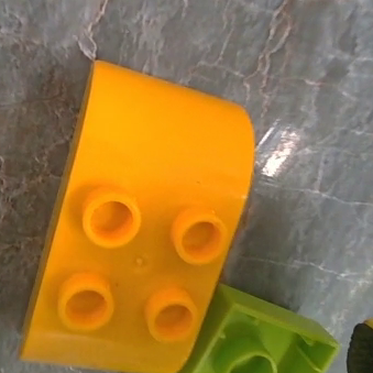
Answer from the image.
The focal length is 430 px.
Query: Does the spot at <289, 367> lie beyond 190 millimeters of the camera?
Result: No.
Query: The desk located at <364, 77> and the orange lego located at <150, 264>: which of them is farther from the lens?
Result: The desk.
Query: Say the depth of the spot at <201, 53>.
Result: 8.9 centimeters.
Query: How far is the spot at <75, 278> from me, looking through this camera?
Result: 7.4 centimeters.
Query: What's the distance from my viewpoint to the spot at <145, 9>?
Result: 8.3 centimeters.
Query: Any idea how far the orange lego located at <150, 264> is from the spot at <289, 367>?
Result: 5.2 centimeters.
